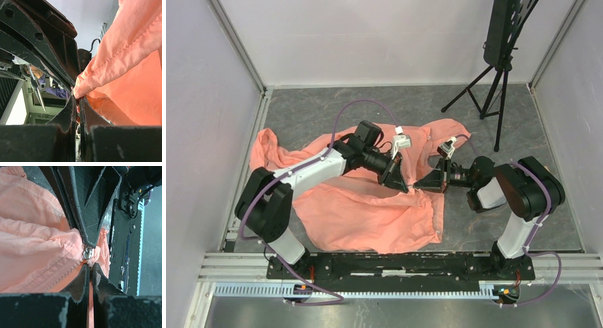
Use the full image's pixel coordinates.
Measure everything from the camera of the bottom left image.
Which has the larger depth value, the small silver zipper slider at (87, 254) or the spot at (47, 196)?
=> The more distant is the spot at (47, 196).
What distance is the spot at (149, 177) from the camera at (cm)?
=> About 34.1 centimetres from the camera.
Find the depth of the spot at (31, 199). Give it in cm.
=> Estimated at 24.9 centimetres.
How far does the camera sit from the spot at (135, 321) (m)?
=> Somewhere near 0.029 metres.
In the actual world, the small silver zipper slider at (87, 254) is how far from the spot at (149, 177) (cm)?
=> Best guess: 31.6 centimetres.
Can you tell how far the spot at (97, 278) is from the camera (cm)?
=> 10.0 centimetres or so.
